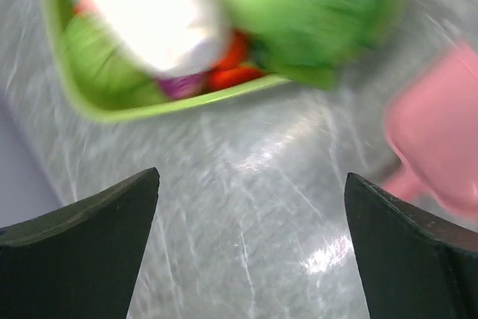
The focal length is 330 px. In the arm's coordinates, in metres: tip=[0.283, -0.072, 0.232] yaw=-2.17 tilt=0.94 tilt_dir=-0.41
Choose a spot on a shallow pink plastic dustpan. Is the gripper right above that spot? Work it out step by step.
Shallow pink plastic dustpan: pixel (457, 127)
Where the gripper would land: (311, 162)
Offset right in the picture ~ 0.148 m
Offset up in the picture ~ 0.037 m
Picture right, in the arm's axes = (cos(yaw), sin(yaw)) = (cos(-2.17), sin(-2.17)) = (-0.564, -0.826)
Picture up, in the arm's axes = (-sin(yaw), cos(yaw)) = (0.826, -0.564)
Move = offset right * picture right + offset up * picture up = 0.148 * (-0.564, -0.826) + 0.037 * (0.826, -0.564) = (-0.053, -0.143) m
Target = tip + move = (0.283, -0.072) + (-0.053, -0.143) = (0.230, -0.215) m
Length of the move = sqrt((-0.053)**2 + (-0.143)**2) = 0.153 m
Lined up (within 0.02 m)? 0.153 >= 0.02, so no
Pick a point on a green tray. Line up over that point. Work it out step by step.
Green tray: pixel (55, 5)
Where the gripper would land: (311, 162)
Offset right in the picture ~ -0.265 m
Offset up in the picture ~ 0.169 m
Picture right, in the arm's axes = (cos(yaw), sin(yaw)) = (cos(-2.17), sin(-2.17)) = (-0.564, -0.826)
Picture up, in the arm's axes = (-sin(yaw), cos(yaw)) = (0.826, -0.564)
Move = offset right * picture right + offset up * picture up = -0.265 * (-0.564, -0.826) + 0.169 * (0.826, -0.564) = (0.289, 0.124) m
Target = tip + move = (0.283, -0.072) + (0.289, 0.124) = (0.572, 0.052) m
Length of the move = sqrt(0.289**2 + 0.124**2) = 0.314 m
Already lined up (within 0.02 m)? 0.314 >= 0.02, so no
